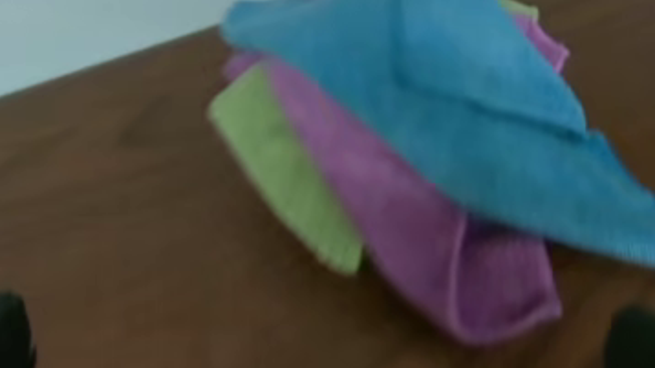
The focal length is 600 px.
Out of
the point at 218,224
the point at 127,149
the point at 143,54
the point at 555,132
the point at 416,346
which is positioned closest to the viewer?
the point at 416,346

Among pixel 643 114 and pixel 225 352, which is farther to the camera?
pixel 643 114

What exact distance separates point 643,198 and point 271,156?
0.20 meters

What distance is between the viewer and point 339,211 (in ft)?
1.04

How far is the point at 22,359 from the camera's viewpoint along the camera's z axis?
0.10 meters

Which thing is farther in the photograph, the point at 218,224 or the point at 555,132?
the point at 218,224

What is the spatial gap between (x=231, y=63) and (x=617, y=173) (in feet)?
0.84

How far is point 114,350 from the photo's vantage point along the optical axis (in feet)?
1.08

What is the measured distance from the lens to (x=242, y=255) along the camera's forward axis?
35.3cm

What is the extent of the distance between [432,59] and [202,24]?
0.25 m

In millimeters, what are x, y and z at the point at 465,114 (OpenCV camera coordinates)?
(75, -38, 321)

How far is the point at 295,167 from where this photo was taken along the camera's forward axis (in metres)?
0.33

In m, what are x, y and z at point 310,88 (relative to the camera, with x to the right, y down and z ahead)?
(-0.010, -0.054, 0.331)

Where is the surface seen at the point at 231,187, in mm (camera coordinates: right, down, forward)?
(-62, 2, 382)

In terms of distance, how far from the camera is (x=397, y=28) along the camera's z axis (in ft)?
1.10

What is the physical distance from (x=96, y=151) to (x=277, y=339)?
0.20 metres

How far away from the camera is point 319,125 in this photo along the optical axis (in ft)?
1.06

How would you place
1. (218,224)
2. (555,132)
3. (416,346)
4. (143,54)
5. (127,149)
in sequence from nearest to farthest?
(416,346), (555,132), (218,224), (127,149), (143,54)

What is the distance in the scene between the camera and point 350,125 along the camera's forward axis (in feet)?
1.04

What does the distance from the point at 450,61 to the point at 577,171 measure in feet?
0.30

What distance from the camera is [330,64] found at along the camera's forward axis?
330 millimetres

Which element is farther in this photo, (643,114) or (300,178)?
(643,114)

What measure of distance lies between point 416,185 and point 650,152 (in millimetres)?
156
